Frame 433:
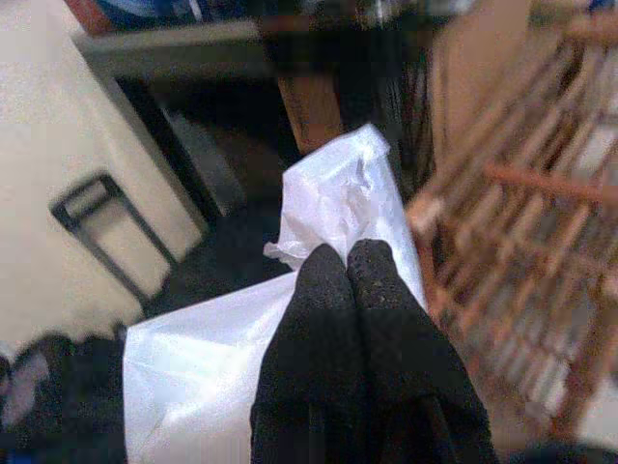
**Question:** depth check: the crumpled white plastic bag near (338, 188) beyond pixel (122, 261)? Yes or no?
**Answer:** no

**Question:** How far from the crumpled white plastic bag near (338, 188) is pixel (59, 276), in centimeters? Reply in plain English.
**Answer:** Roughly 95.8 centimetres.

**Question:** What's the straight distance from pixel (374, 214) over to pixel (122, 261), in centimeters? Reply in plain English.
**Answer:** Looks like 98.7 centimetres.

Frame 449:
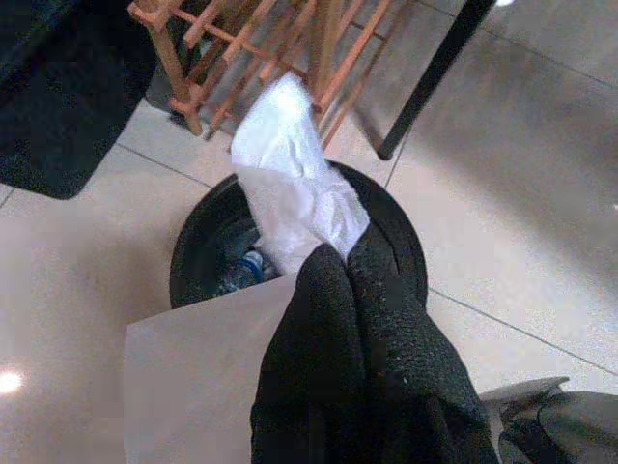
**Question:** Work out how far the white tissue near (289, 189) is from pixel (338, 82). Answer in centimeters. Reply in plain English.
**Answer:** The distance is about 35.6 centimetres.

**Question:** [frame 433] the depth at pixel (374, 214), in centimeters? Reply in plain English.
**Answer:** It's 10.9 centimetres away.

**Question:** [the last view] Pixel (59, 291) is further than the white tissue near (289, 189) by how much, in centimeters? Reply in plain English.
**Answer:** Something like 46.3 centimetres.

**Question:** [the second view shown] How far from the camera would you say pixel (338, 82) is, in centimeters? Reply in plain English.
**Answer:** It's roughly 43.7 centimetres from the lens.

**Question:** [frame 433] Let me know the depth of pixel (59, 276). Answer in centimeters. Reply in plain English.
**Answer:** Somewhere near 87.1 centimetres.

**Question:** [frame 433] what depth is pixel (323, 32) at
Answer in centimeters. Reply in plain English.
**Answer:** It's 39.7 centimetres away.

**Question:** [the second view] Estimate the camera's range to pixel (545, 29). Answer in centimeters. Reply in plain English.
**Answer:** That's 82.3 centimetres.

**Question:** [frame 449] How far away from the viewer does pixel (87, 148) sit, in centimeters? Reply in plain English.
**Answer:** 57.6 centimetres.

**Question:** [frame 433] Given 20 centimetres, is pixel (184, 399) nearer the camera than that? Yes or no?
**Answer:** yes

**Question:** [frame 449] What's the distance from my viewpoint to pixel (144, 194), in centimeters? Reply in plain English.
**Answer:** Around 62.5 centimetres.

